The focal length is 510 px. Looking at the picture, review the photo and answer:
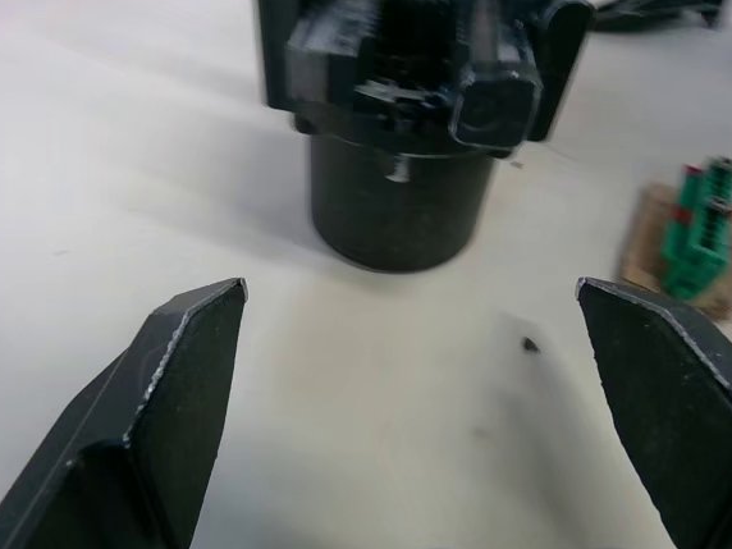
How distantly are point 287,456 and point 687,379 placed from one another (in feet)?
0.223

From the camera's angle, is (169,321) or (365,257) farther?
(365,257)

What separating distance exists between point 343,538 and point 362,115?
74 mm

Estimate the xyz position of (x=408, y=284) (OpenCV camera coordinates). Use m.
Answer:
(0.011, 0.002, 0.128)

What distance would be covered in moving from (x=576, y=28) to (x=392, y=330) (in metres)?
0.071

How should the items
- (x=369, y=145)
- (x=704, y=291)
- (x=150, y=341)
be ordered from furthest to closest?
(x=704, y=291) > (x=369, y=145) > (x=150, y=341)

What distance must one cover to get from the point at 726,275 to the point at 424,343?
0.084 metres

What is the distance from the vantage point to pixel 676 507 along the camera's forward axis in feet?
0.232

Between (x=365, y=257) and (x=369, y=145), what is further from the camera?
(x=365, y=257)

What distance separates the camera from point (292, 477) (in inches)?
3.66

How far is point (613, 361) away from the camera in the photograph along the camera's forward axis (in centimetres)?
8.8

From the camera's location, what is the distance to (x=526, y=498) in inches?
3.68

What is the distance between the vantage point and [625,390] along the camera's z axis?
0.084 meters

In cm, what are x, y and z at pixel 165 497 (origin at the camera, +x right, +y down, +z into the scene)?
(-2.5, 2.8, 6.4)

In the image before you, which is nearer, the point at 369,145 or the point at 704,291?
the point at 369,145

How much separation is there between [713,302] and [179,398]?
0.128 meters

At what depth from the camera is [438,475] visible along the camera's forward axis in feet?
0.316

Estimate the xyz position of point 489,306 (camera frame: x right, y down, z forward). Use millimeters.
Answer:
(31, 8, 125)

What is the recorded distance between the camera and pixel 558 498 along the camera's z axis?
0.306 ft

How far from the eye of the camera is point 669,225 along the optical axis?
0.476 ft

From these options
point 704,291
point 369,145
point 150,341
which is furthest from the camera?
point 704,291

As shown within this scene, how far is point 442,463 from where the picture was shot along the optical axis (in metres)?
0.098
